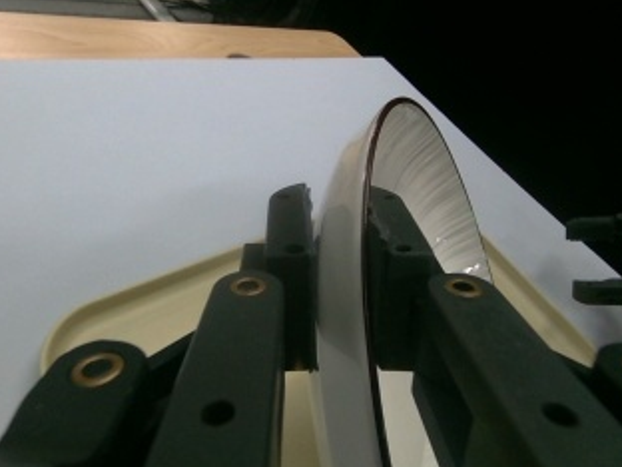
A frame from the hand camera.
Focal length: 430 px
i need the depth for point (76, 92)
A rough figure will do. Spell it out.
Thirteen inches.

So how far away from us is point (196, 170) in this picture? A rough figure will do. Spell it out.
Thirteen inches.

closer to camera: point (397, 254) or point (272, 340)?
Point (272, 340).

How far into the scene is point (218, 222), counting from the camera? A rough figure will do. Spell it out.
Twelve inches.

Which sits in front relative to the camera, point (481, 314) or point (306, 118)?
Point (481, 314).

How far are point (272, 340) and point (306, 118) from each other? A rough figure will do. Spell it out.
Sixteen inches.

